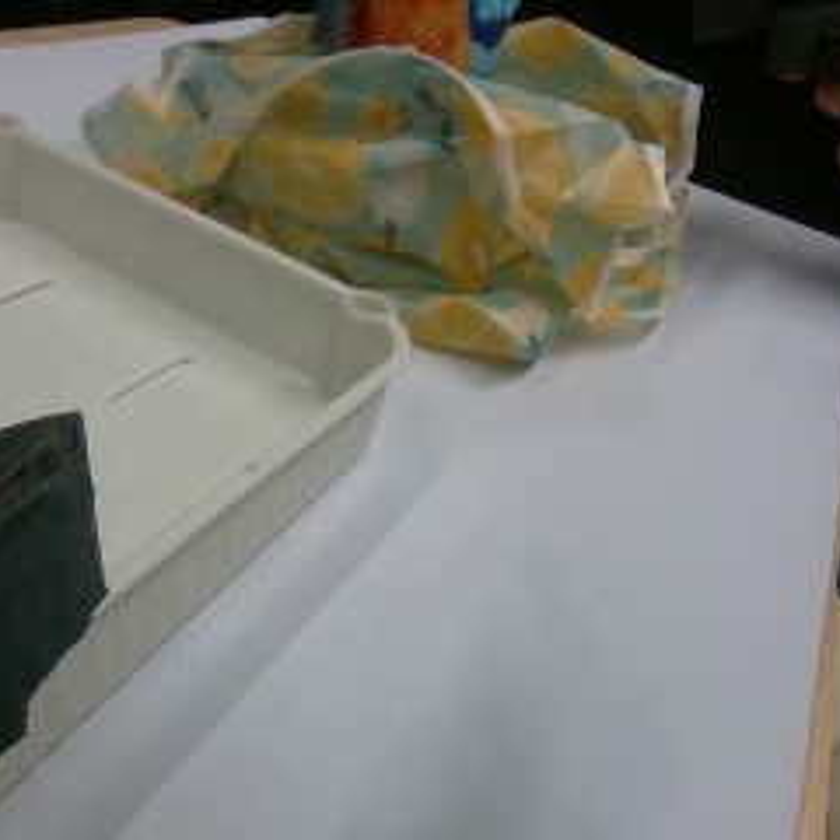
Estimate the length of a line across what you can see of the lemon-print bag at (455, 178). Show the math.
Actual span ~ 22.2 cm
Edges: (86, 131), (680, 208)
Span in the image = sqrt((680 - 86)**2 + (208 - 131)**2) = 599 px
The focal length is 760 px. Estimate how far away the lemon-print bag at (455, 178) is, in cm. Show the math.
Distance from the camera = focal length * actual span / span in the image = 760 * 22.2 / 599 = 28.2 cm
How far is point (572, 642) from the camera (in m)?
0.196
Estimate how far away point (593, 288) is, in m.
0.295
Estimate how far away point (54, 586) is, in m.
0.076
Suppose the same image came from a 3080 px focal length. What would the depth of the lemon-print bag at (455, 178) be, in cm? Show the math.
Distance from the camera = focal length * actual span / span in the image = 3080 * 22.2 / 599 = 114.2 cm
